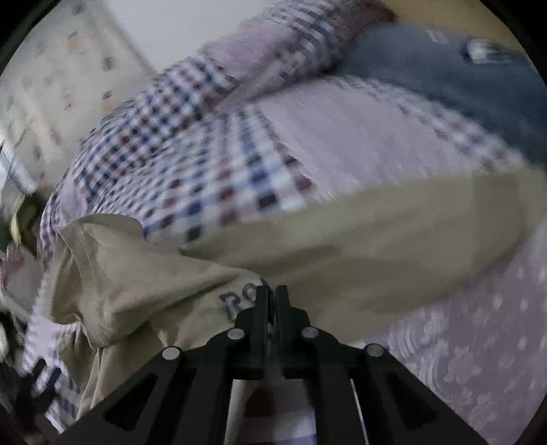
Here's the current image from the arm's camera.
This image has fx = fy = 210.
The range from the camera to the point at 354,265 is 160 mm.
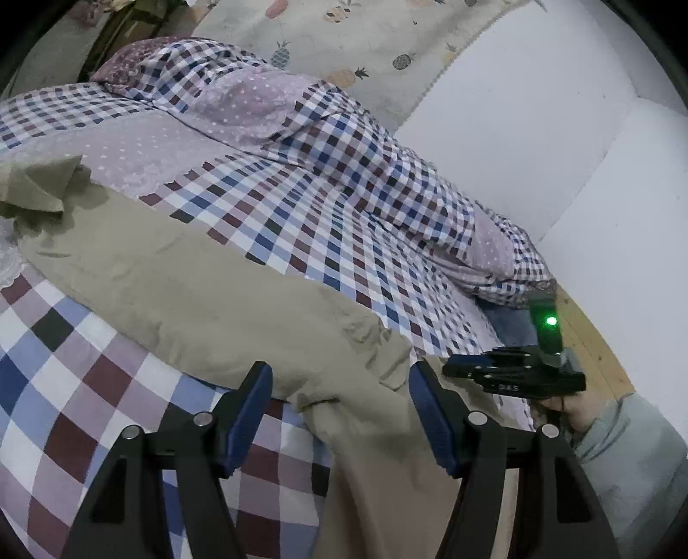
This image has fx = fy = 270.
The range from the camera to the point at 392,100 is 875 mm.
